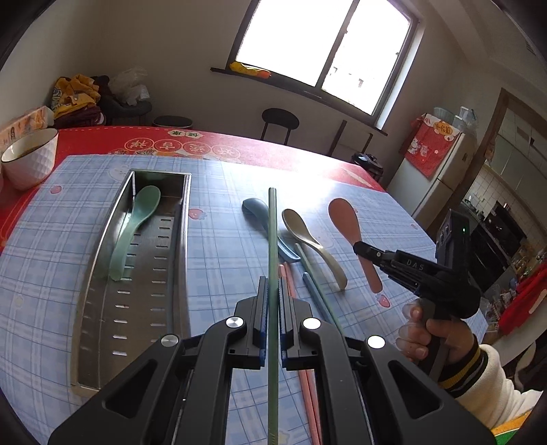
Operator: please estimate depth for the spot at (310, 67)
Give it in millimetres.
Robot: That's 1186 millimetres.
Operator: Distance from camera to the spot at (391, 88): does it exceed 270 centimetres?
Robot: No
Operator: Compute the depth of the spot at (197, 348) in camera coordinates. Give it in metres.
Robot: I'd estimate 0.066 metres.
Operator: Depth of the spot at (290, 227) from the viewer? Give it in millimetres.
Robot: The camera is 310 millimetres from the spot at (290, 227).
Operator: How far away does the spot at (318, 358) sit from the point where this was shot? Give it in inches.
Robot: Looks like 2.4 inches.
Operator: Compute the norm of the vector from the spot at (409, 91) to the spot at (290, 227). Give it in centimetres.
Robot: roughly 199.9 centimetres
